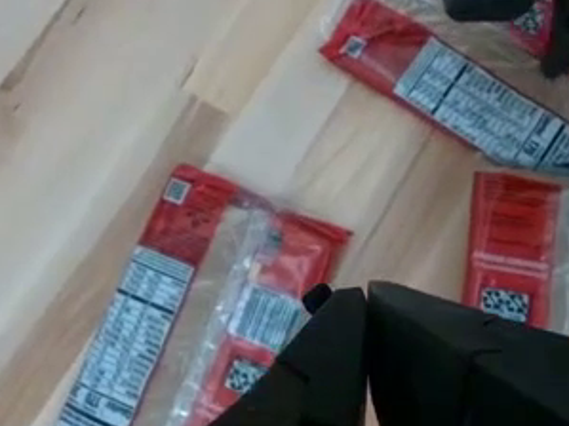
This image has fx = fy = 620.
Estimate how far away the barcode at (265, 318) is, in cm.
32.8
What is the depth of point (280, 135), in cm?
35.3
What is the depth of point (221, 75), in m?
0.362
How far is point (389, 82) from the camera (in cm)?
35.7
